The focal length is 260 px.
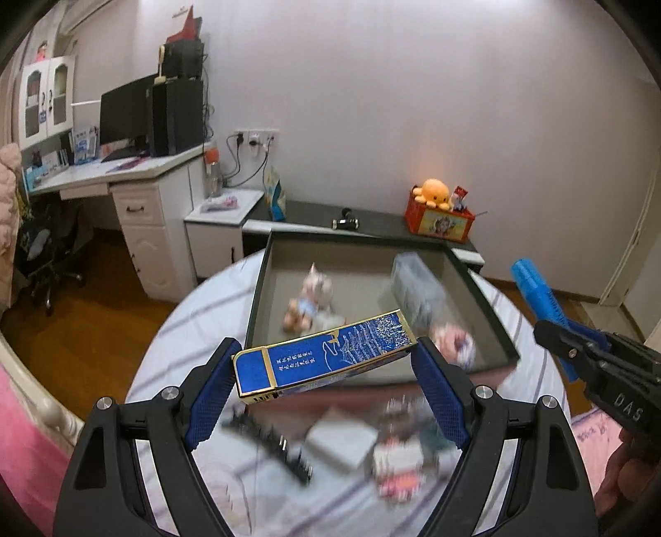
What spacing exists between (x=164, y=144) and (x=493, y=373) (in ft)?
4.305

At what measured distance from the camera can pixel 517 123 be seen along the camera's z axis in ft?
3.229

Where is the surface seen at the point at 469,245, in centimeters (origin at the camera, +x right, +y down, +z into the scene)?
(74.3, -12.6, 121.3)

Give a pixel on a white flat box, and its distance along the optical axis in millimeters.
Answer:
(342,442), 169 millimeters

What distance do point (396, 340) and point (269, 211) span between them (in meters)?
1.201

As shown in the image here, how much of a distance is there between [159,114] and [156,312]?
0.979 metres

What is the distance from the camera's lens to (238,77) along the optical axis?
97.0cm

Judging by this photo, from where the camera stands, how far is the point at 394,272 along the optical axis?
13.01 inches

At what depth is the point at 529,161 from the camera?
1.095m

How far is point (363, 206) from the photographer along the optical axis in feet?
4.500

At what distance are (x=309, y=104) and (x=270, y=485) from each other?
1351 mm

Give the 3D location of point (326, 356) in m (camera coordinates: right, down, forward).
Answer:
(-0.002, 0.034, 0.094)

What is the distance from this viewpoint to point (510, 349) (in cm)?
22.1

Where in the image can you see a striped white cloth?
(173,355)

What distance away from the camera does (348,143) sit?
118.1cm

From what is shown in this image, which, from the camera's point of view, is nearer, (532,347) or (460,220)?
(532,347)

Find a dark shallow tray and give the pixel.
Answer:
[488,305]

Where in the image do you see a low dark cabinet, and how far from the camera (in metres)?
[372,223], 1.244 metres

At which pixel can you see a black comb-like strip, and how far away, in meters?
(269, 442), 0.168 meters

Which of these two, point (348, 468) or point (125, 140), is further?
point (125, 140)

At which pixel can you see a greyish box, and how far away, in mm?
[417, 289], 278 mm

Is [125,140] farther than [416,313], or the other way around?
[125,140]

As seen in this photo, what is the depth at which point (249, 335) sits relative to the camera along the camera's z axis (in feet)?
0.675
